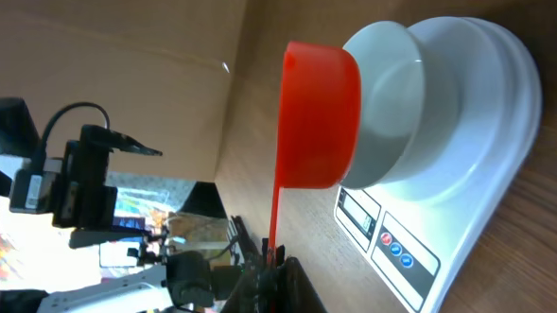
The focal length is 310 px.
**am i right that the point at x=366, y=283 is further from camera than the point at x=515, y=71**
Yep

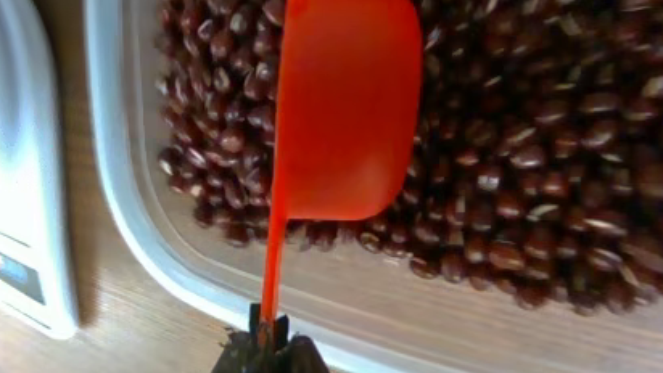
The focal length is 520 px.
**am i right that the point at x=457, y=360 is further from camera than the point at x=428, y=44**
Yep

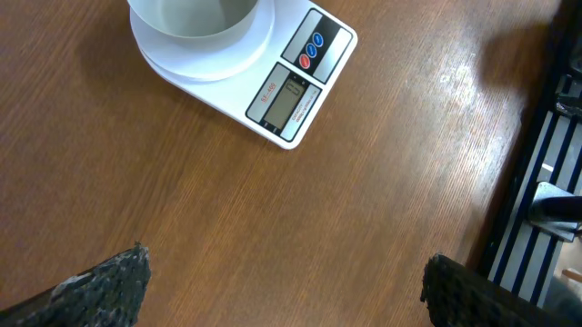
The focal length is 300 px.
**am i right that the point at x=528, y=212 is further from camera than the point at x=115, y=300**
Yep

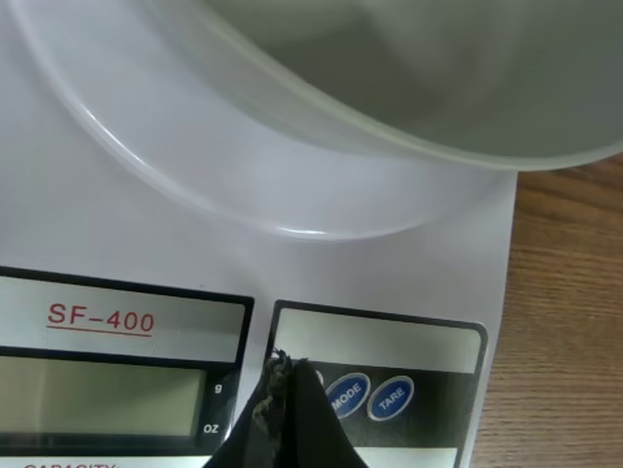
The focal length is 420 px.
**am i right that the point at x=576, y=33 is further from camera than the point at x=436, y=217**
Nope

